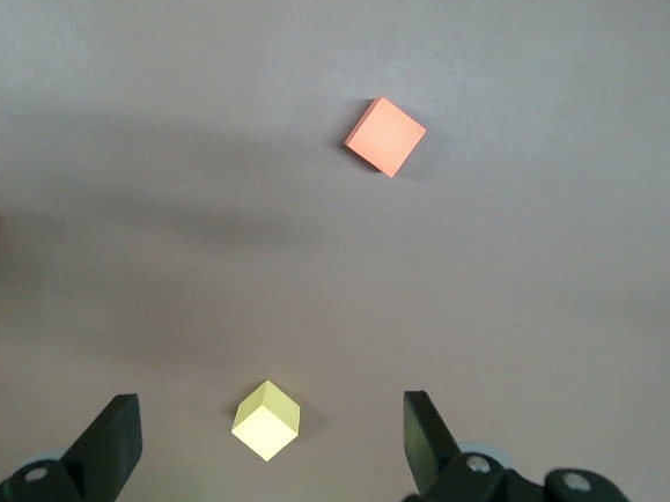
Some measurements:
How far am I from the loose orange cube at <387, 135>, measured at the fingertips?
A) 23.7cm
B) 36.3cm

B

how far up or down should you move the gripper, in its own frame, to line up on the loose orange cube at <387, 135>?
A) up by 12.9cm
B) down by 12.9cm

A

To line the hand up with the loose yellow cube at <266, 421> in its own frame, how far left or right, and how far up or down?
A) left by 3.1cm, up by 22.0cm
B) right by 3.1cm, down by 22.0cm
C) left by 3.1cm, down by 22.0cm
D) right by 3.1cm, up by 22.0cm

C

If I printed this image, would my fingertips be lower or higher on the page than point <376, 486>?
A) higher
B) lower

A

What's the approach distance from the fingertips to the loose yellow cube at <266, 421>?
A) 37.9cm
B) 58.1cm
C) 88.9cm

A

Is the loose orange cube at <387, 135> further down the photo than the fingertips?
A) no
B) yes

A

